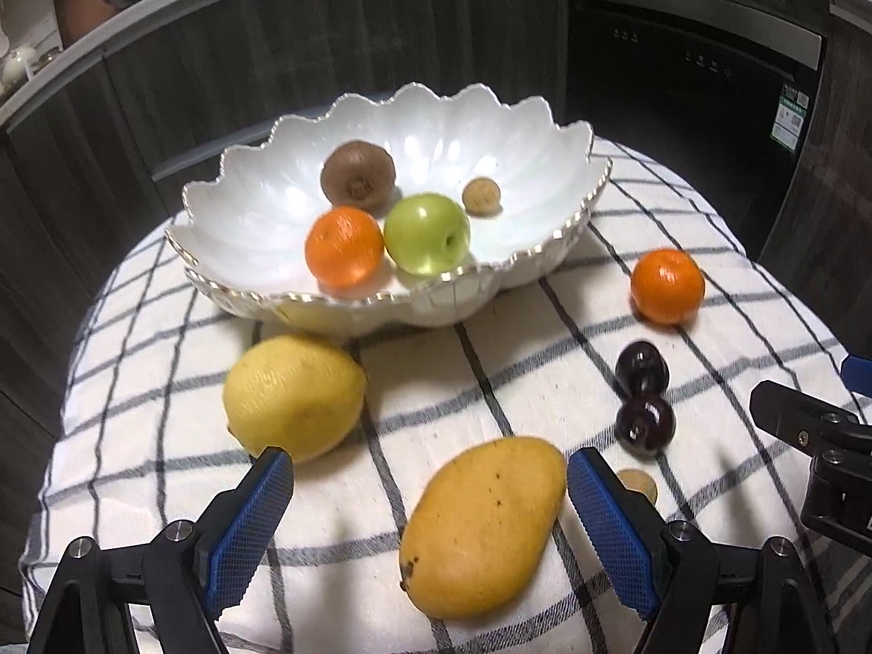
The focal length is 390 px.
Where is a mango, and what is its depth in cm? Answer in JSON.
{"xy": [484, 525], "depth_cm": 11.4}
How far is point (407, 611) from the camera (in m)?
0.125
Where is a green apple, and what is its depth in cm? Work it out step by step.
Position in the image: (428, 234)
Endpoints: (384, 244), (470, 227)
Size in the image = sqrt((470 - 384)^2 + (244 - 227)^2) = 88 px
True size ≈ 4.8 cm
Distance from the camera = focal length * true size / size in the image = 390 * 4.8 / 88 = 21.3 cm
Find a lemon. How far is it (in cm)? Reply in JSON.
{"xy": [293, 396], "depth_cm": 13.9}
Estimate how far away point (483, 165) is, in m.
0.301
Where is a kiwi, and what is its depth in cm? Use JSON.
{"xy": [358, 176], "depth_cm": 24.7}
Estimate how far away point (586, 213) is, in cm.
15.9
